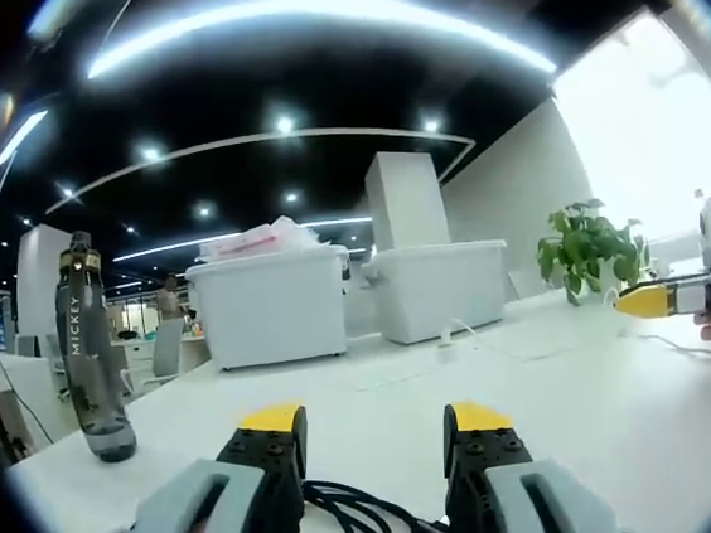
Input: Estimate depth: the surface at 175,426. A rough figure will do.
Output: Depth: 0.25 metres.
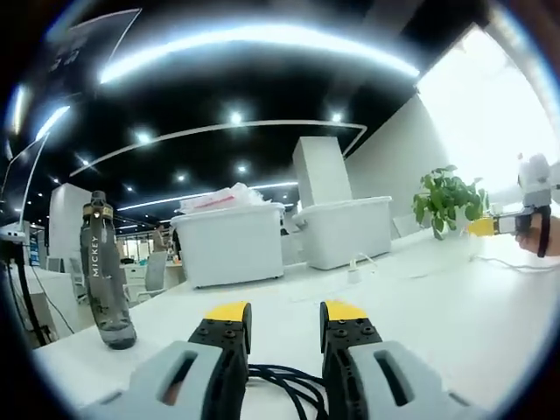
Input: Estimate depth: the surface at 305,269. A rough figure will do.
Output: Depth: 0.79 metres.
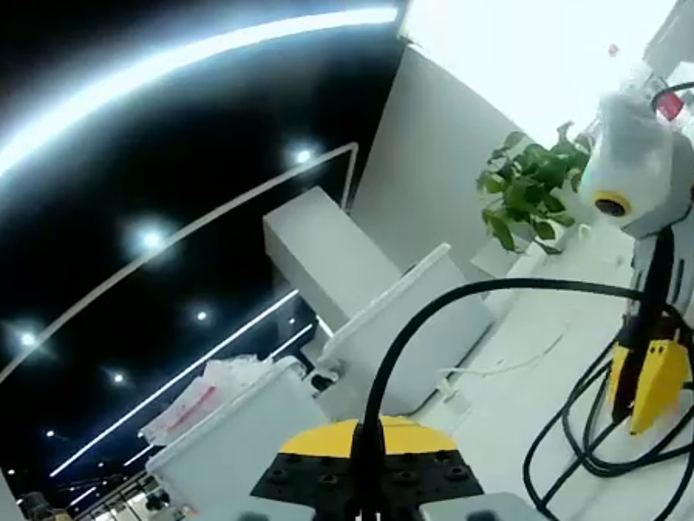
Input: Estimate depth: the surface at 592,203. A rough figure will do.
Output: Depth: 0.16 metres.
